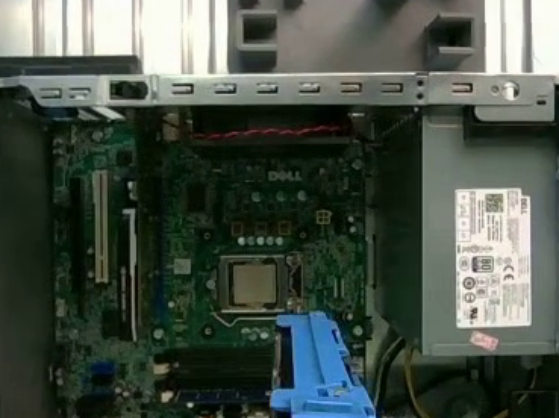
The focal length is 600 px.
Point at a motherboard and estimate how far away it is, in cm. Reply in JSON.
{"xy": [190, 238], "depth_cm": 46.8}
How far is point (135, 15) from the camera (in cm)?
47.8
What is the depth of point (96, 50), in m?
0.48
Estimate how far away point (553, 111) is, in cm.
32.4
